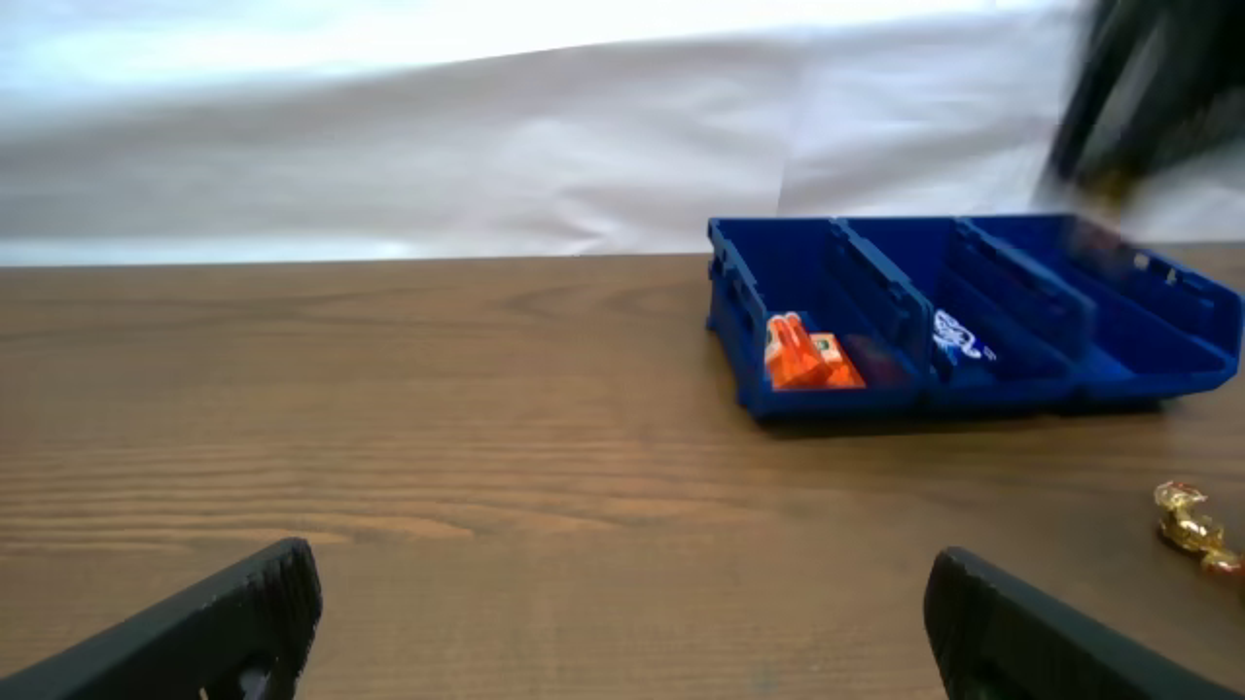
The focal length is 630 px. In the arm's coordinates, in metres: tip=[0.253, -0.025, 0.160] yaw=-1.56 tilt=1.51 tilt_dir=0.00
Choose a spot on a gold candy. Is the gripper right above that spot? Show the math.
Gold candy: pixel (1191, 531)
Going straight down, the gripper lands: below the picture
Gap right in the picture ~ 0.280 m
Gap up in the picture ~ 0.172 m
Picture right, in the arm's axes = (cos(yaw), sin(yaw)) = (cos(-1.56), sin(-1.56)) = (0.011, -1.000)
Picture up, in the arm's axes = (-sin(yaw), cos(yaw)) = (1.000, 0.011)
Move = gap right * picture right + gap up * picture up = 0.280 * (0.011, -1.000) + 0.172 * (1.000, 0.011) = (0.175, -0.278) m
New position = tip + move = (0.253, -0.025) + (0.175, -0.278) = (0.428, -0.303) m
Distance to move = sqrt(0.175**2 + (-0.278)**2) = 0.328 m
Lined up (within 0.02 m)? 0.328 >= 0.02, so no
